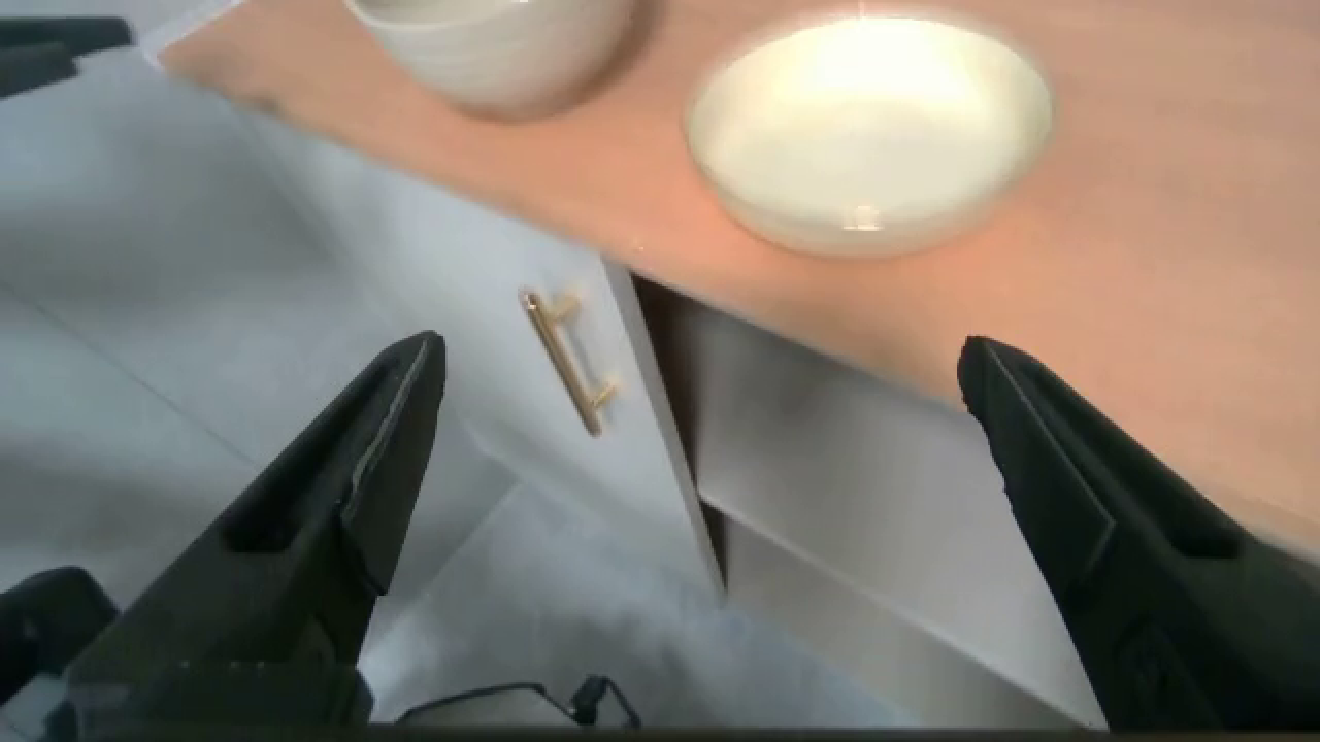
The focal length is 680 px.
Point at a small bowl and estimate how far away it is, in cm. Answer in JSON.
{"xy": [873, 122], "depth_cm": 29.5}
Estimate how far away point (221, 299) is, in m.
0.61
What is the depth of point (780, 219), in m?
0.23
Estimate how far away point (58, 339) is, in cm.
54.2
